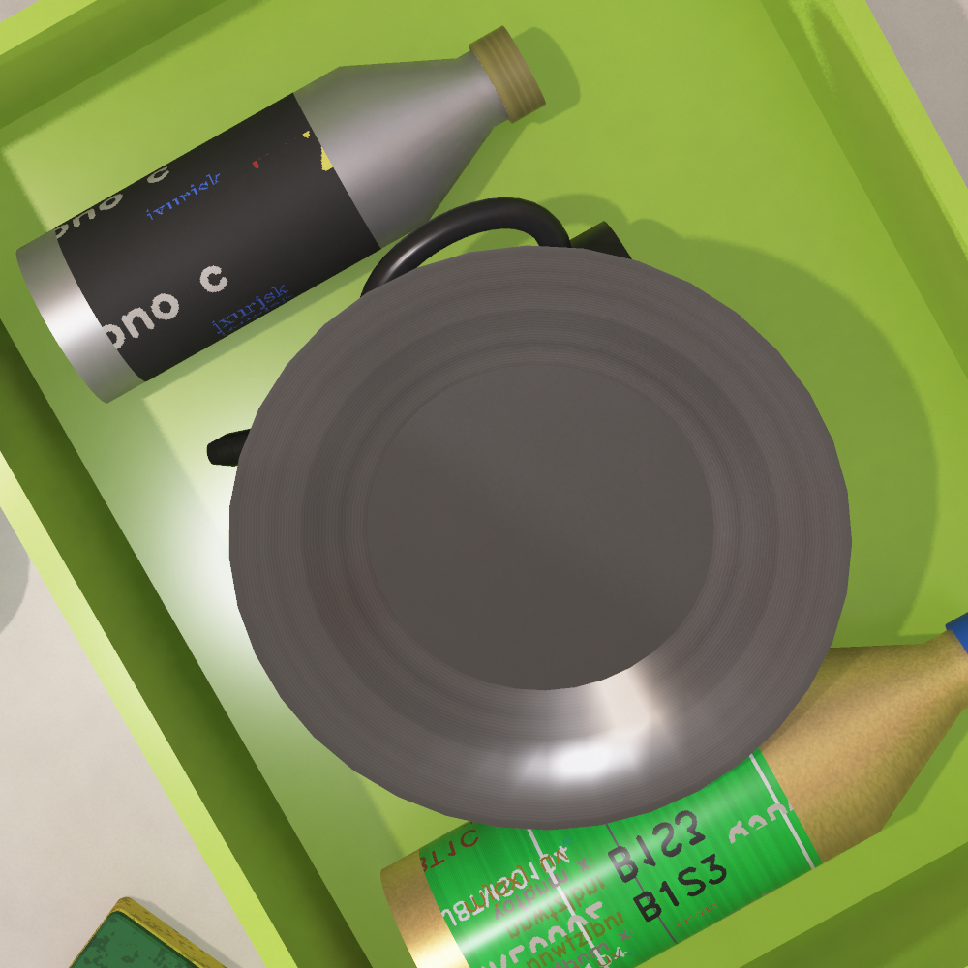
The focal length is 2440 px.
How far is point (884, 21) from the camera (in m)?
0.846
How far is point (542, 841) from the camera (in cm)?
80.0
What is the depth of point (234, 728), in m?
0.859
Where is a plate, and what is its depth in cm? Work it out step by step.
Location: (539, 537)
Edges: (229, 521), (850, 554)
Apparent span = √((850 − 229)² + (554 − 521)²) = 622 px
Physical span ≈ 19.2 cm
Depth = focal length × physical span ÷ apparent span = 2440 × 19.2 ÷ 622 = 75.3 cm
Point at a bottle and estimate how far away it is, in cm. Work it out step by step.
Location: (267, 209)
Edges: (51, 332), (526, 63)
Apparent span = √((526 − 51)² + (332 − 63)²) = 546 px
Physical span ≈ 17.8 cm
Depth = focal length × physical span ÷ apparent span = 2440 × 17.8 ÷ 546 = 79.5 cm
